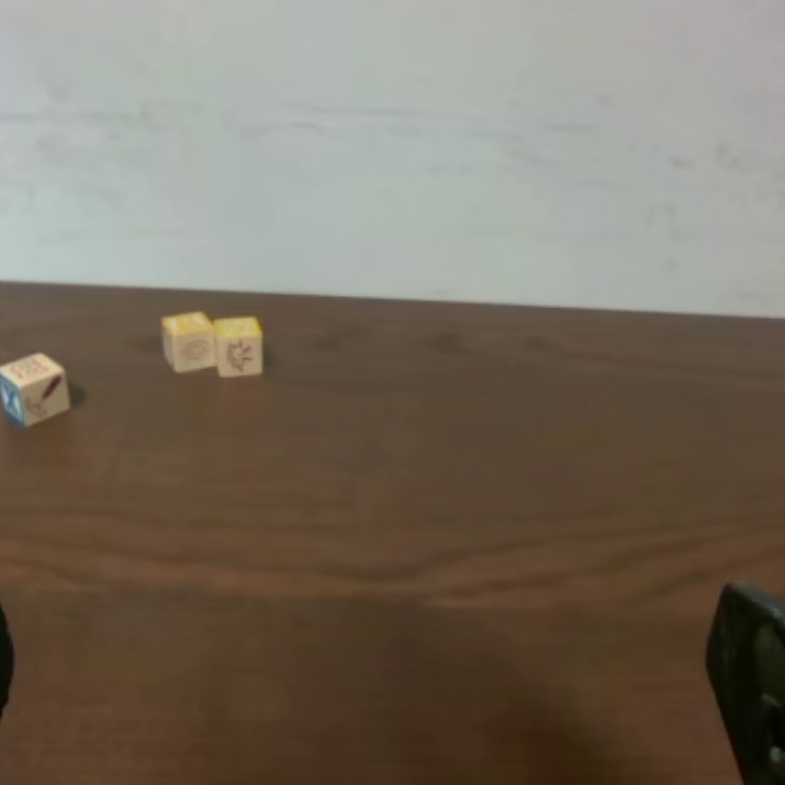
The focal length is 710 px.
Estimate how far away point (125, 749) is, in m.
0.253
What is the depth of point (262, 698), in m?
0.272
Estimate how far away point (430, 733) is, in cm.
26.1
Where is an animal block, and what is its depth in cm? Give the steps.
Location: (33, 389)
Endpoints: (23, 358), (44, 420)
Apparent size = √((44 − 23)² + (420 − 358)²) = 65 px
Real size ≈ 3.9 cm
Distance from the camera = focal length × real size / apparent size = 710 × 3.9 / 65 = 42.6 cm
